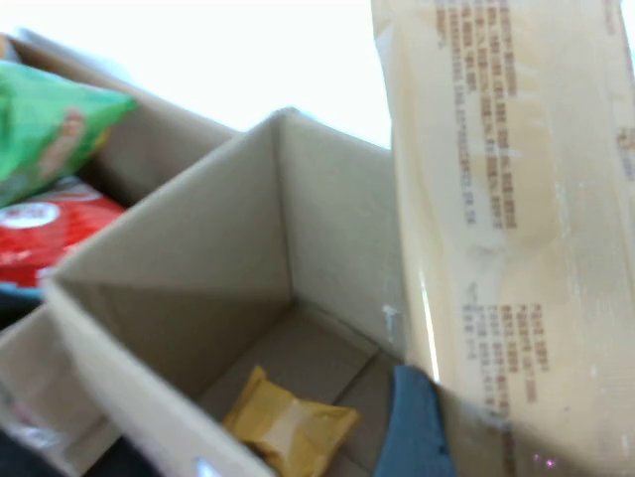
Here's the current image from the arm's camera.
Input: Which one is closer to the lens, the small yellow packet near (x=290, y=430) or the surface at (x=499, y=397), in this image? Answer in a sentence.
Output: Between the small yellow packet near (x=290, y=430) and the surface at (x=499, y=397), the lens is nearest to the surface at (x=499, y=397).
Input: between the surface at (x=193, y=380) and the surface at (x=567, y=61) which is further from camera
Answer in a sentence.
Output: Depth comparison of the surface at (x=193, y=380) and the surface at (x=567, y=61): the farther is the surface at (x=193, y=380).
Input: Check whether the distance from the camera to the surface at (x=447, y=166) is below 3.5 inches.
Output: no
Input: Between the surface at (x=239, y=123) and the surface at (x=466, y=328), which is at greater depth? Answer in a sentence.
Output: When the surface at (x=239, y=123) and the surface at (x=466, y=328) are compared by camera distance, the farther is the surface at (x=239, y=123).
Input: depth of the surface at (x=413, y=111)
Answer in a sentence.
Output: The camera sees the surface at (x=413, y=111) at a depth of 5.5 inches.
